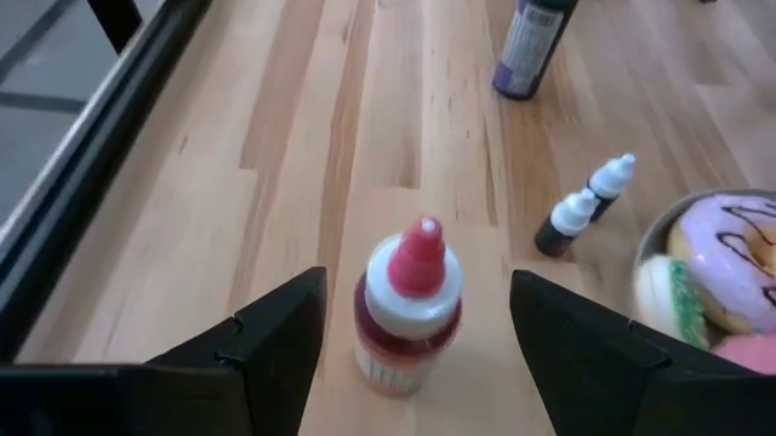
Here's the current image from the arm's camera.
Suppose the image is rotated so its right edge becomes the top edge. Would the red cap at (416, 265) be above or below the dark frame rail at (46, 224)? above
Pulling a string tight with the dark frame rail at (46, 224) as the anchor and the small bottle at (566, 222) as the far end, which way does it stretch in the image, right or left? right
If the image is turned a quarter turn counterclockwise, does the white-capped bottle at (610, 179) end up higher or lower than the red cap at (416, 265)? higher
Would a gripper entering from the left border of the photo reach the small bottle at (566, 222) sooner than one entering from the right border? no
